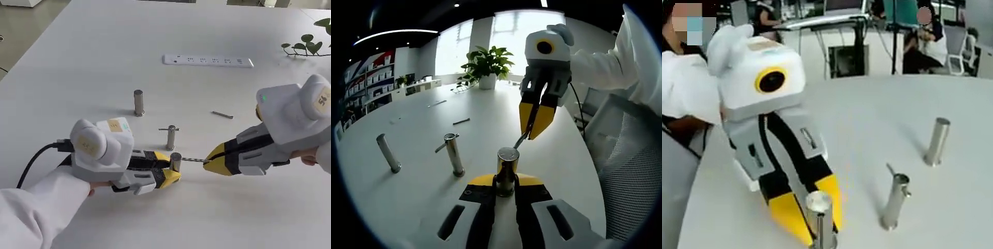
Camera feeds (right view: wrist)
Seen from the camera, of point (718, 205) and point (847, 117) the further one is point (847, 117).
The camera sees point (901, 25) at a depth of 1.668 m.
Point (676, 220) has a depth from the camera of 0.204 m.
